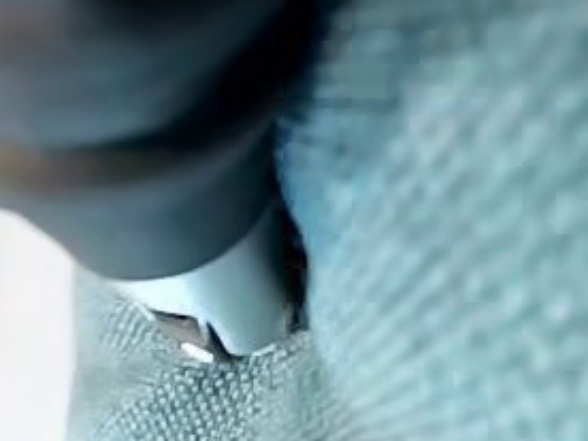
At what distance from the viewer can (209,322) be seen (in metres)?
0.095

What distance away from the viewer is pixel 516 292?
0.062 metres

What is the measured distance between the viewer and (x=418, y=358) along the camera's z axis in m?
0.073

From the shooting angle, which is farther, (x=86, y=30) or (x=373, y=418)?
(x=373, y=418)

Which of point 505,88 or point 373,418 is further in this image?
point 373,418

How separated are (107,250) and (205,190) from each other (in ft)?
0.051

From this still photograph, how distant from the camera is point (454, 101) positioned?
6.2 centimetres

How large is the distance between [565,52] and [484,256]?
0.020 metres

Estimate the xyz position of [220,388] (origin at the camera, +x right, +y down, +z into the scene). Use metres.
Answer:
(-0.011, 0.026, 0.104)

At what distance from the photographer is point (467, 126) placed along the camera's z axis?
62mm

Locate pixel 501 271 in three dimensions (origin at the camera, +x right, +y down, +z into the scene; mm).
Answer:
(20, 5, 62)

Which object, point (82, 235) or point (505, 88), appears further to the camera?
point (82, 235)

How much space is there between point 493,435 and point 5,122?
5.9cm

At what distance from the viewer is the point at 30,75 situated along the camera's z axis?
2.48 inches

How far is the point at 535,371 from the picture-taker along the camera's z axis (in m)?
0.062

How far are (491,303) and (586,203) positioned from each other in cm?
1.4

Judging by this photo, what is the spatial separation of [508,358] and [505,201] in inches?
0.62

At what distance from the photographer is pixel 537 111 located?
0.185 ft

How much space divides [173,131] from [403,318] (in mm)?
32

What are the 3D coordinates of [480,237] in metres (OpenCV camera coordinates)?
(0.018, 0.002, 0.063)

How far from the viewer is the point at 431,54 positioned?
0.064 meters
